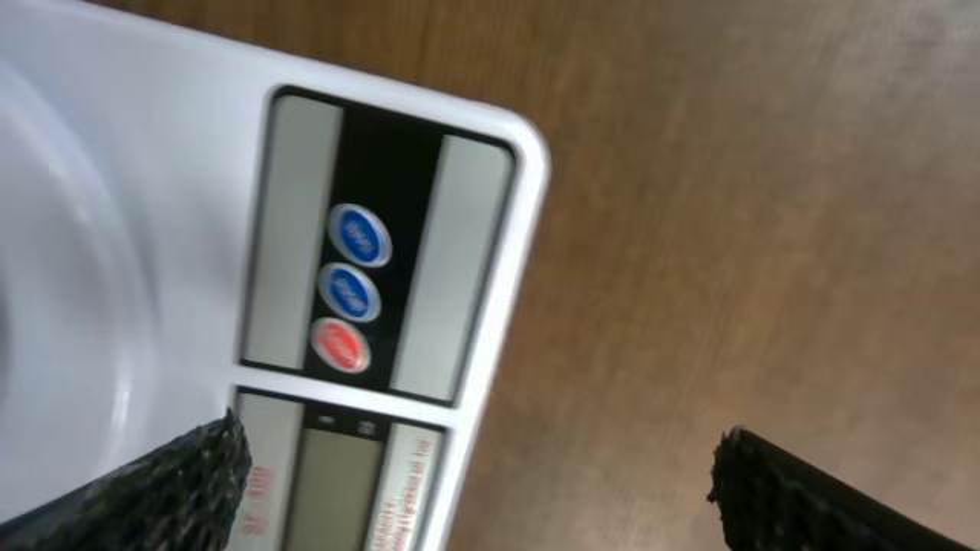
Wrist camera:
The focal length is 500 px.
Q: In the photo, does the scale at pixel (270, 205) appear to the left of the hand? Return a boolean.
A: true
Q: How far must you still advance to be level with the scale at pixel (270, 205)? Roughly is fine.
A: around 4 centimetres
